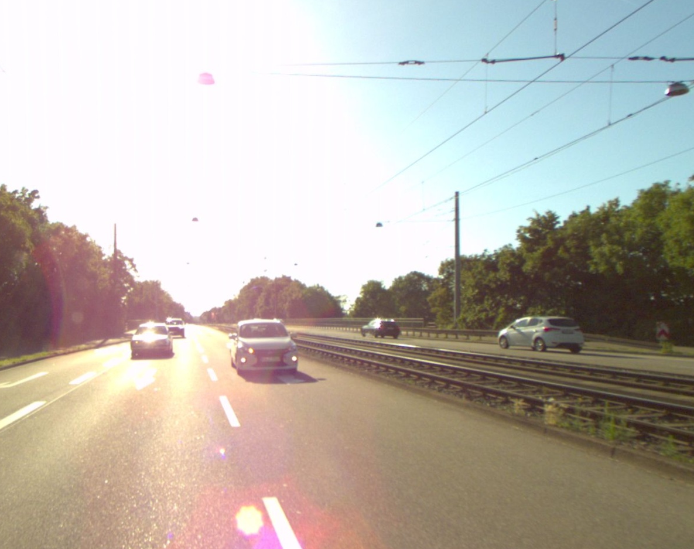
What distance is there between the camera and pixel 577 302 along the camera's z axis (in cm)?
4244

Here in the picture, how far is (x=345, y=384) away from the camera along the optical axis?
41.9 feet

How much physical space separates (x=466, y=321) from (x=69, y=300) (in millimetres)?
31523

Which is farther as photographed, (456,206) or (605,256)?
(456,206)

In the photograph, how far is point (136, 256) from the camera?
60790 mm

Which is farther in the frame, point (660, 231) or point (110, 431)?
point (660, 231)

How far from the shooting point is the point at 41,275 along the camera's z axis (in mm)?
29941

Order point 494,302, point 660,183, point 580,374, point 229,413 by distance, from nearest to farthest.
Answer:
point 229,413 < point 580,374 < point 660,183 < point 494,302

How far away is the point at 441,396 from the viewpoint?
35.0 feet

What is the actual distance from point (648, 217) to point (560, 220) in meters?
7.32

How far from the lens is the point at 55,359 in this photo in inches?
801

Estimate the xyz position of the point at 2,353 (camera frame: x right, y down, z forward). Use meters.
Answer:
(-16.74, 3.70, 22.44)

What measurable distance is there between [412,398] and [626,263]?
1063 inches

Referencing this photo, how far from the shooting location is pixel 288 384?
12.7 meters

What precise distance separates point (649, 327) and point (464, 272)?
68.5ft

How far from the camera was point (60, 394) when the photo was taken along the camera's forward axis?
1075 cm

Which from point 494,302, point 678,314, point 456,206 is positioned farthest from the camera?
point 456,206

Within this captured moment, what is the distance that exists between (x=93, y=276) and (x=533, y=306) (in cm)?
3347

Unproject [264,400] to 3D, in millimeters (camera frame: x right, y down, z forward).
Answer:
(-1671, 2454, 10250)

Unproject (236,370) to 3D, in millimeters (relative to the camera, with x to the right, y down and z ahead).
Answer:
(-3378, 2874, 15660)

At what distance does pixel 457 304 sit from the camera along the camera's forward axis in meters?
50.1

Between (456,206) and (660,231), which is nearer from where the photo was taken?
(660,231)

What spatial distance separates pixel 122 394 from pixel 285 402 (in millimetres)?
3903
